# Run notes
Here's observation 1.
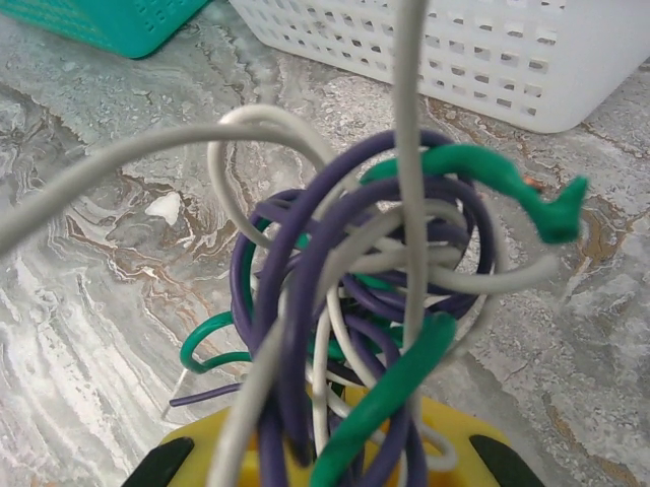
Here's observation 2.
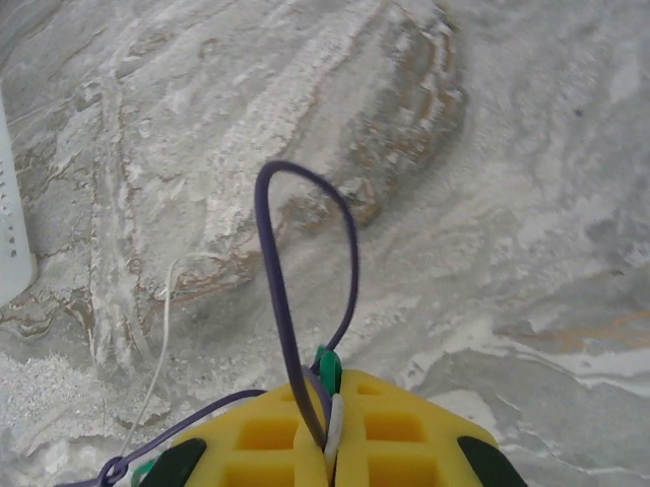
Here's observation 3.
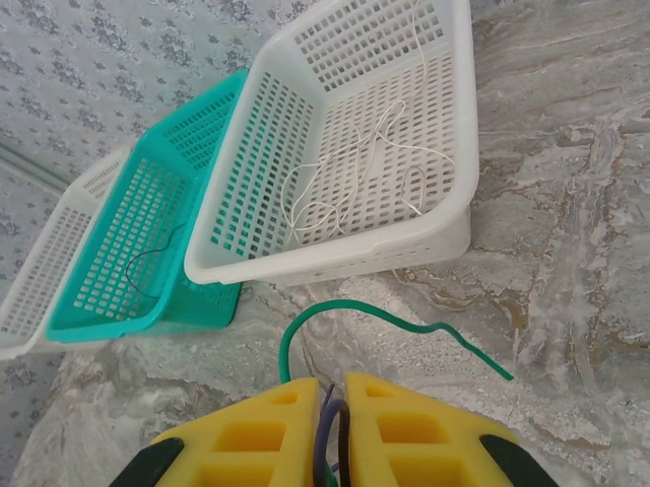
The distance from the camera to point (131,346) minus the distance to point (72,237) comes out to -20.5 centimetres.
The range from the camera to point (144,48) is 53.9 centimetres.
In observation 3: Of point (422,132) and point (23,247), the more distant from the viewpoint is point (23,247).
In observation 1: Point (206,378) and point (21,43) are 34.2 centimetres apart.
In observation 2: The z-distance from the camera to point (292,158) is 19.9 centimetres.
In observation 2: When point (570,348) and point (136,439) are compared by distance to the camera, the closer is point (570,348).
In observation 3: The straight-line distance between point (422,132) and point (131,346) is 47.4 centimetres.
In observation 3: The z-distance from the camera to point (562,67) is 34.5 centimetres.
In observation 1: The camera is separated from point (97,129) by 25.0 centimetres.
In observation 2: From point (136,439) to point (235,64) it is 21.4 centimetres.
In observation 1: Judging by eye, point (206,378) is 15.8 centimetres from the camera.
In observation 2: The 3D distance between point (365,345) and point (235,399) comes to 7.3 centimetres.
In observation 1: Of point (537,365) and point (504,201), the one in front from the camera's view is point (537,365).
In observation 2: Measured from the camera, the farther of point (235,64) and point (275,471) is point (235,64).
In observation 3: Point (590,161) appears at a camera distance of 29.1 centimetres.
